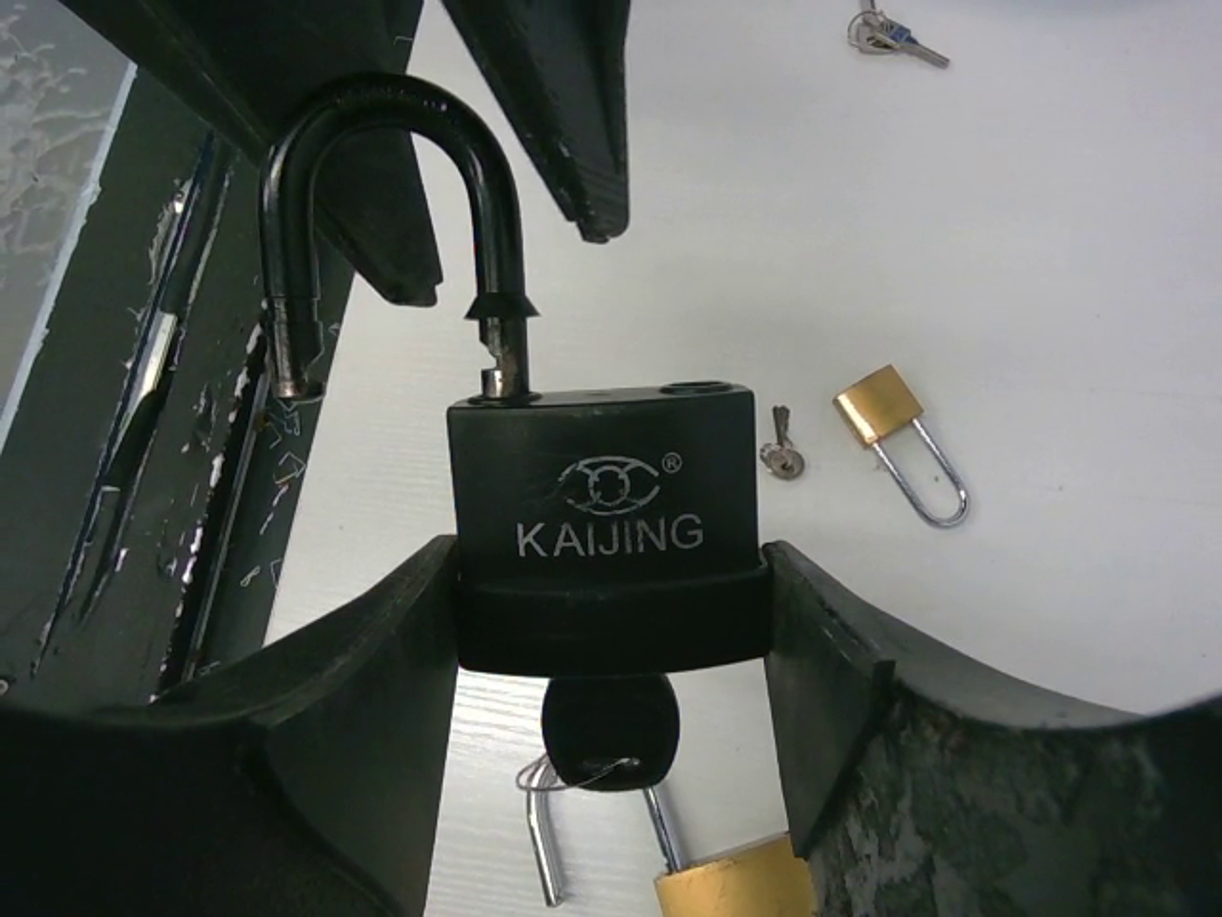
> Looking at the black padlock at pixel 608,533, how wide is it? (Unit: mm)
About 51 mm
> Tell which is farther away: the smaller brass padlock at pixel 881,405 or the black padlock at pixel 608,533.
The smaller brass padlock
> What depth does the camera see the small key at pixel 783,459 at? (Unit: mm)
About 330 mm
